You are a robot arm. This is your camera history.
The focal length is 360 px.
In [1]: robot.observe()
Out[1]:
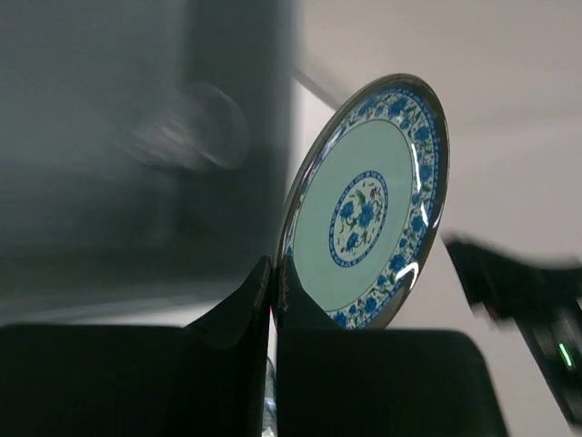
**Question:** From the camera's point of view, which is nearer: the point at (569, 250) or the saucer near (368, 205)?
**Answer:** When the point at (569, 250) and the saucer near (368, 205) are compared by distance to the camera, the closer is the saucer near (368, 205).

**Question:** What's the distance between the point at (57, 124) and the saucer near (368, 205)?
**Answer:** The actual distance between the point at (57, 124) and the saucer near (368, 205) is close to 267 millimeters.

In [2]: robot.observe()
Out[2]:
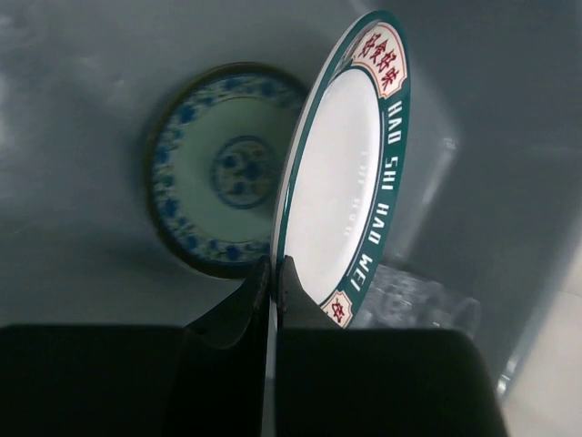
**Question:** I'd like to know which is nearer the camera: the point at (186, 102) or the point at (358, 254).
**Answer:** Comparing the point at (186, 102) and the point at (358, 254), the smaller distance from the camera belongs to the point at (186, 102).

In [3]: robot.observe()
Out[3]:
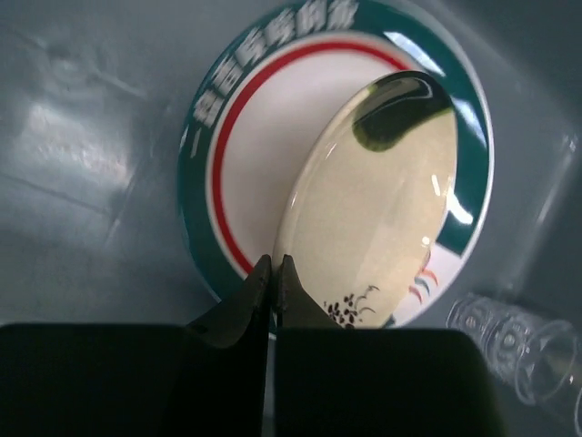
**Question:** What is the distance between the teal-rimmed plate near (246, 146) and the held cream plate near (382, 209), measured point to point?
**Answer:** The actual distance between the teal-rimmed plate near (246, 146) and the held cream plate near (382, 209) is close to 83 millimeters.

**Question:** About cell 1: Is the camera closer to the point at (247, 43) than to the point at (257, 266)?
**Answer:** no

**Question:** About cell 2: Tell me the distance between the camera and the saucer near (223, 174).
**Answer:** In camera coordinates, the saucer near (223, 174) has a depth of 249 millimeters.

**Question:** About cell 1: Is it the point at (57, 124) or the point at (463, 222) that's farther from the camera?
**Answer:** For the point at (57, 124) versus the point at (463, 222), the deeper object is the point at (463, 222).

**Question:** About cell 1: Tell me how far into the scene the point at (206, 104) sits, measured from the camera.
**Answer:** Along the camera's viewing axis, the point at (206, 104) is 378 millimeters out.

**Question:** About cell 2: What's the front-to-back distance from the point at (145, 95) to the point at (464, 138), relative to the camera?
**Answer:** Subtracting the depth of the point at (145, 95) from that of the point at (464, 138) gives 175 millimeters.

